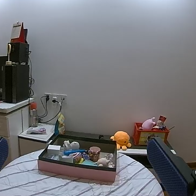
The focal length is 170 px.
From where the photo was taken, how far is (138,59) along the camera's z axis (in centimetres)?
158.0

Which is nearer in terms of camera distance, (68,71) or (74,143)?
(74,143)

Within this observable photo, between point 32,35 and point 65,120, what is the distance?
994 millimetres

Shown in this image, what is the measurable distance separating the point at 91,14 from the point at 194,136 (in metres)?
1.747

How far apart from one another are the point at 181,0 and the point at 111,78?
3.940ft

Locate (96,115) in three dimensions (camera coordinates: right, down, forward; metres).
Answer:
(-0.015, 0.181, 1.693)

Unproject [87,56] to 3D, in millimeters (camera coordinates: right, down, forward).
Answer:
(-102, -404, 1607)

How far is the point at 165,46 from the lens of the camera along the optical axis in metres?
1.542

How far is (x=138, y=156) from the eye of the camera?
1.336m

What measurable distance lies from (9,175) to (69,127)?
1272 millimetres

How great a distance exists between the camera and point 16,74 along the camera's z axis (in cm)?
137.2

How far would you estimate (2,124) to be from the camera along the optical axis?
1.210m

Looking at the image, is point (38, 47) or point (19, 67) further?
point (38, 47)

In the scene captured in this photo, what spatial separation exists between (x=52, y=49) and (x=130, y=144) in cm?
121.2

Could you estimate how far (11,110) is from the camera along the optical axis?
4.155 ft

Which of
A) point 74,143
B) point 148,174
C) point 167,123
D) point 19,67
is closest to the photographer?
point 148,174

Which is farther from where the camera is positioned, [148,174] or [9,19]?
[9,19]

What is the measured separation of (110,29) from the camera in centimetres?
154.9

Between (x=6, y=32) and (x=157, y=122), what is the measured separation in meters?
1.955

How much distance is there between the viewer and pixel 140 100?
1.642 meters

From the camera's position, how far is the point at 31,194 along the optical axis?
1.307 ft

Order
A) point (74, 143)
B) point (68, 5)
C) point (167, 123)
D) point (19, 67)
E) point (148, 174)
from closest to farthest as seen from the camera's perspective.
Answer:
point (148, 174)
point (74, 143)
point (19, 67)
point (68, 5)
point (167, 123)

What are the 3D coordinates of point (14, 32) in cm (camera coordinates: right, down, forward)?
(-80.3, -63.5, 138.1)
